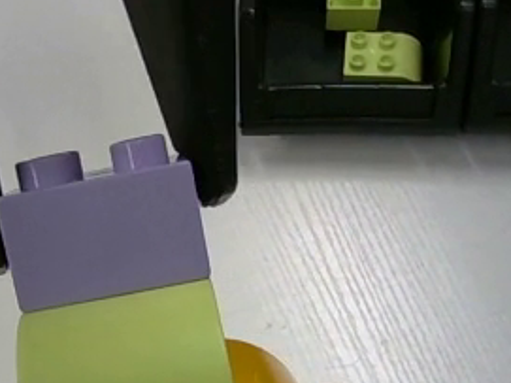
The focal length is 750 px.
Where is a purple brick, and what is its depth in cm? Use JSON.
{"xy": [98, 236], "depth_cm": 11.7}
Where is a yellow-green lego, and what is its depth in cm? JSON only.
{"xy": [123, 368], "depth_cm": 11.1}
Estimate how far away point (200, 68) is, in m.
0.120
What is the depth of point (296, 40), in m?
0.468
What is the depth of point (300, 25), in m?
0.472
